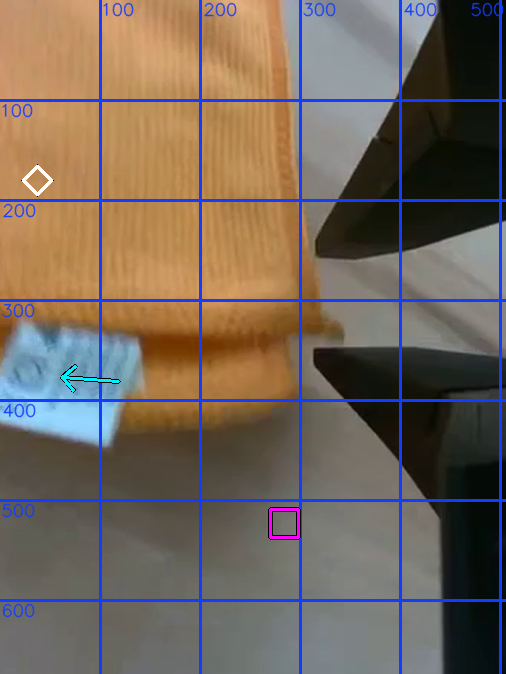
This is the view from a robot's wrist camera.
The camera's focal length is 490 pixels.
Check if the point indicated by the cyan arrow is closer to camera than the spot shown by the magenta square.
Yes
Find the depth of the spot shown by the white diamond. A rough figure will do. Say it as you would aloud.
Ninety-three millimetres
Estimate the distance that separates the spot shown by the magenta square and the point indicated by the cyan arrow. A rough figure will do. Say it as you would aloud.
Fifty-five millimetres
